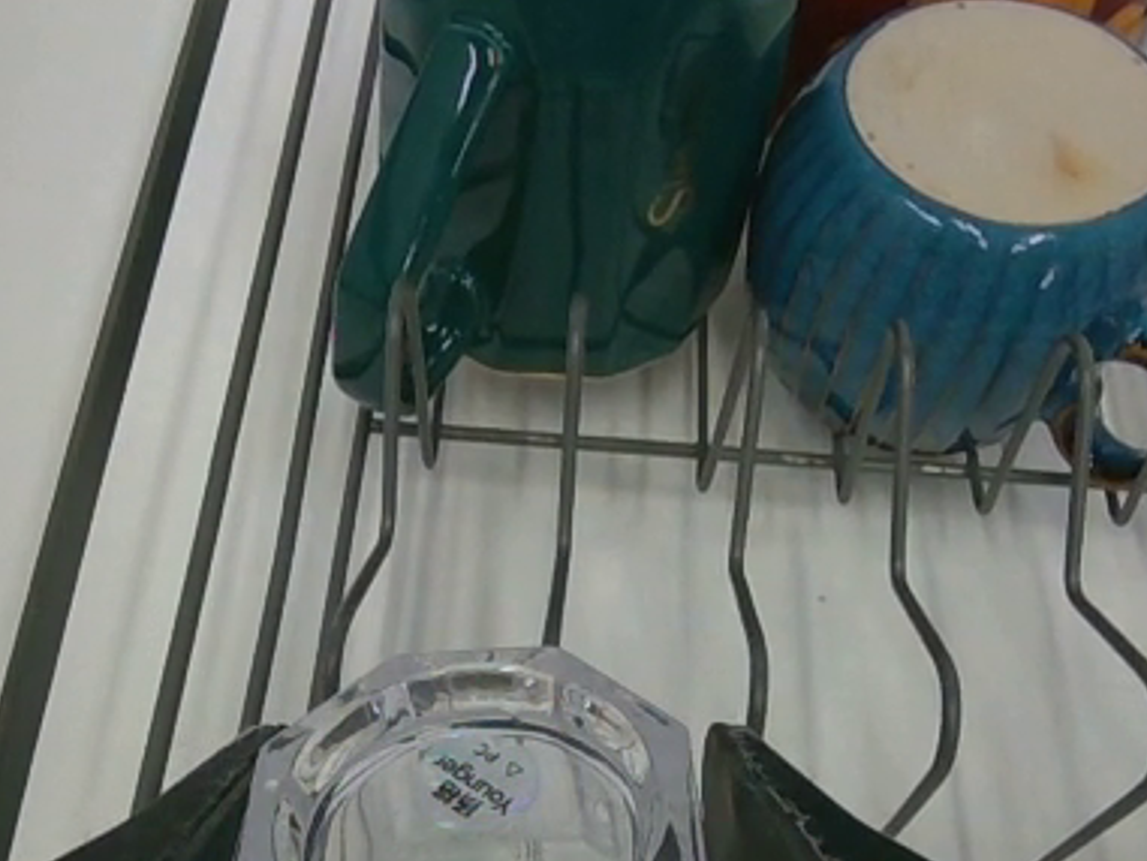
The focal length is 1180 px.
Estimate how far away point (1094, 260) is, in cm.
21.2
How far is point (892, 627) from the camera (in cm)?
26.8
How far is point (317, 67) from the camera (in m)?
0.344
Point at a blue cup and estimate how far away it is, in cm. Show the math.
Pixel: (979, 185)
Edge pixels: (978, 442), (1011, 1)
Size in pixels = sqrt((1011 - 978)^2 + (442 - 1)^2) = 442 px
True size ≈ 8.8 cm
Depth = focal length * true size / size in pixels = 1180 * 8.8 / 442 = 23.5 cm
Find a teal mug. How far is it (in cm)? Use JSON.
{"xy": [585, 34], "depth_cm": 19.5}
